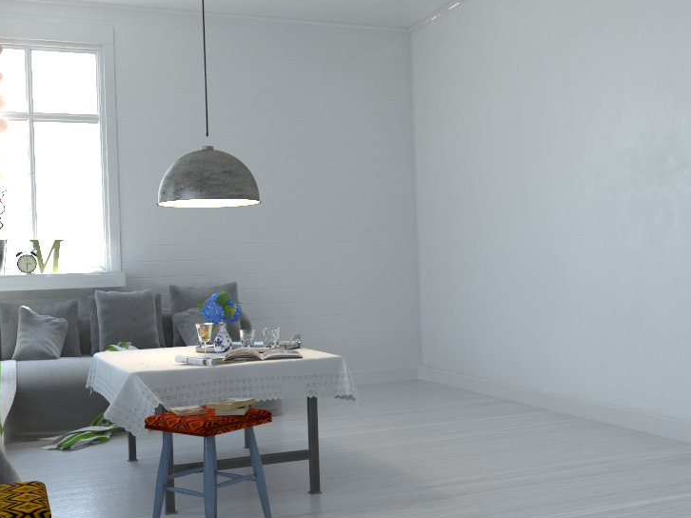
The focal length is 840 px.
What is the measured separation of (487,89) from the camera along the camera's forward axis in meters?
7.54

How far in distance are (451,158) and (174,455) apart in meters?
4.10

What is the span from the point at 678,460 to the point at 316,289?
14.1 ft

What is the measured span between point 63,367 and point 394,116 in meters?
4.29

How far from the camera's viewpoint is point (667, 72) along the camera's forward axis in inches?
218

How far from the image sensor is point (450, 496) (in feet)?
14.2

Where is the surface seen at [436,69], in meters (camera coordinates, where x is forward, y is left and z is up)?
(8.42, -0.90, 1.89)

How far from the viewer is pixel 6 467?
409 centimetres

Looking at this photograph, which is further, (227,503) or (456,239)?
(456,239)

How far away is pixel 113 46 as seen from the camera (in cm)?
779

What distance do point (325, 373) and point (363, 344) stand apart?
13.9ft

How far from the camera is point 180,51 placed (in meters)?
8.02

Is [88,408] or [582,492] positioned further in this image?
[88,408]

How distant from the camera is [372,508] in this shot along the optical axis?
4.14 metres

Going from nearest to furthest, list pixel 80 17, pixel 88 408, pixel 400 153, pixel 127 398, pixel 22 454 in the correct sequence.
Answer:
pixel 127 398
pixel 22 454
pixel 88 408
pixel 80 17
pixel 400 153

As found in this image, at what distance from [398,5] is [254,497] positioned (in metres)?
5.28

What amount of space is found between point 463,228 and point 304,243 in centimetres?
160

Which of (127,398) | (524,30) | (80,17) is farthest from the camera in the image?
(80,17)

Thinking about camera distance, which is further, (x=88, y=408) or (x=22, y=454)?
(x=88, y=408)

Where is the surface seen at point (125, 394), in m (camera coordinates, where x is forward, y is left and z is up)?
(4.10, 1.07, -0.66)

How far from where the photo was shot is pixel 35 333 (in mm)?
6784

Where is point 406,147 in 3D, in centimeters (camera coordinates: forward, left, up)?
(891, -65, 118)

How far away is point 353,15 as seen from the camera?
8373mm
